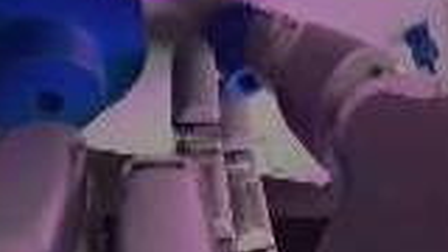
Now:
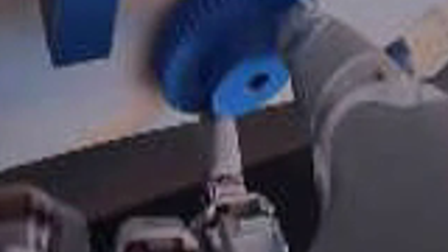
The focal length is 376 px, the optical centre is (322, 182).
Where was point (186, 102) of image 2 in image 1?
out of view
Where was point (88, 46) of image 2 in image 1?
out of view
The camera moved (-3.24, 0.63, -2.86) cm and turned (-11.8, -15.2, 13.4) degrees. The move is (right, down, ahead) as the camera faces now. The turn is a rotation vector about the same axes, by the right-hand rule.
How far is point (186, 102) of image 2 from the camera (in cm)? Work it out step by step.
Match in image 1: out of view, so can't triangulate
Depth by eye ≈ 12.6 cm
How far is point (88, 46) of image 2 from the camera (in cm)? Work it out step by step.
Match in image 1: out of view, so can't triangulate
Depth by eye ≈ 6.4 cm
